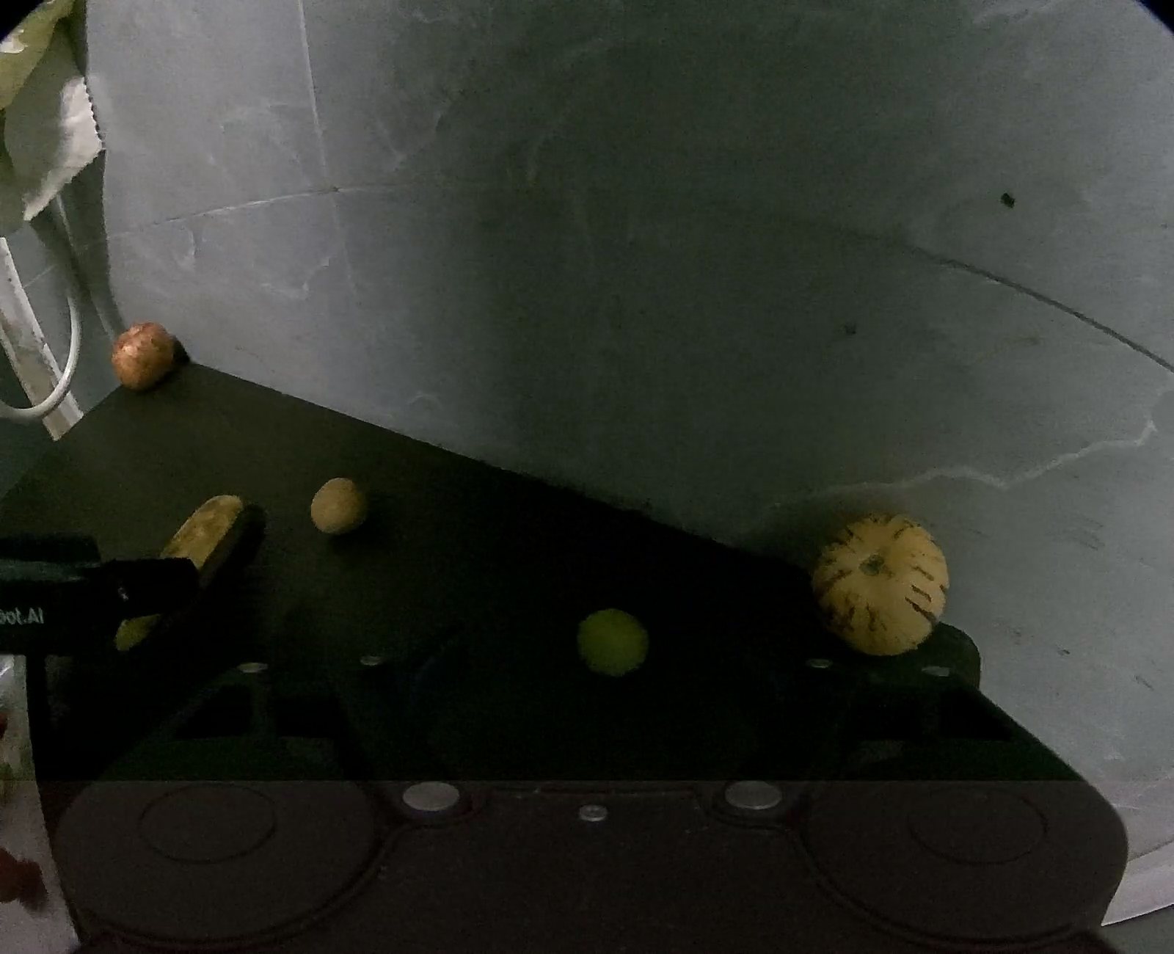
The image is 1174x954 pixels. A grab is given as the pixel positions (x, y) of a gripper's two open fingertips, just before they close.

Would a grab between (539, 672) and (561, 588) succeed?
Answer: No

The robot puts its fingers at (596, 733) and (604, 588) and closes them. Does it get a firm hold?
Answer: Yes

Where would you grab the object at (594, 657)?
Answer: [[550, 655], [674, 655]]

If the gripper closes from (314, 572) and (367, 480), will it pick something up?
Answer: Yes

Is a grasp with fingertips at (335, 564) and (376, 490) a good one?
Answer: Yes

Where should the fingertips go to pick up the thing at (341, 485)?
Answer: [[304, 547], [389, 500]]

